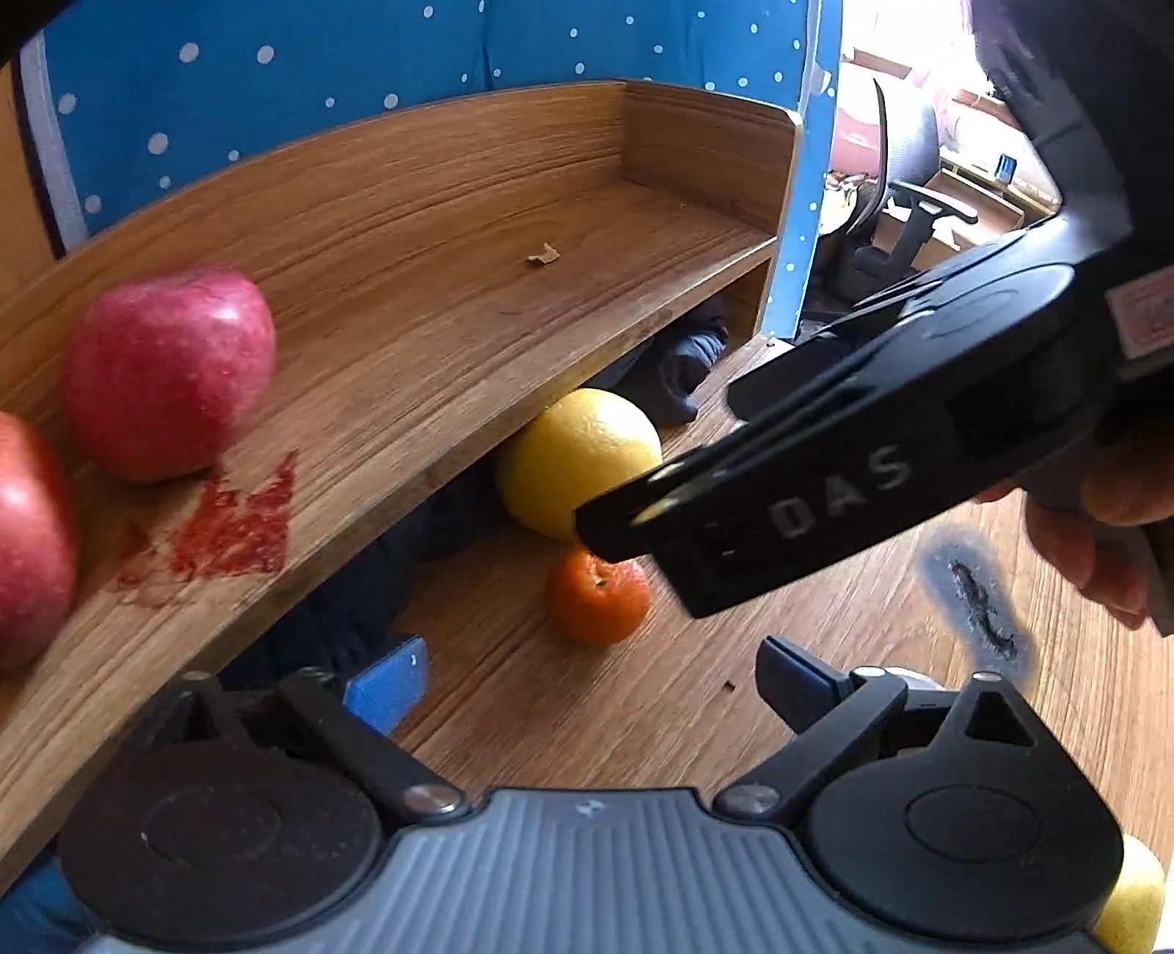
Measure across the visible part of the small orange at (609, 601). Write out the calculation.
Actual size ≈ 3.3 cm
Endpoints: (546, 586), (647, 610)
Apparent size = √((647 − 546)² + (610 − 586)²) = 104 px
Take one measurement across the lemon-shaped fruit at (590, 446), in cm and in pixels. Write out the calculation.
Actual size ≈ 5.7 cm
Endpoints: (511, 514), (636, 407)
Apparent size = √((636 − 511)² + (514 − 407)²) = 165 px
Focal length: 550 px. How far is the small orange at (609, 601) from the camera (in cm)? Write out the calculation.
Depth = focal length × actual size ÷ apparent size = 550 × 3.3 ÷ 104 = 17.5 cm
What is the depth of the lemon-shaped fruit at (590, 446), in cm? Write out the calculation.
Depth = focal length × actual size ÷ apparent size = 550 × 5.7 ÷ 165 = 19.0 cm
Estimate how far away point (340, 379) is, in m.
0.159
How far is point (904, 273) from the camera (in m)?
1.113
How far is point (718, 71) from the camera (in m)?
0.253
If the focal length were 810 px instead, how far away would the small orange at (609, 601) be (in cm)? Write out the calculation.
Depth = focal length × actual size ÷ apparent size = 810 × 3.3 ÷ 104 = 25.7 cm
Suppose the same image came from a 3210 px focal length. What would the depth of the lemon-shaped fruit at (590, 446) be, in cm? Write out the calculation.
Depth = focal length × actual size ÷ apparent size = 3210 × 5.7 ÷ 165 = 110.9 cm
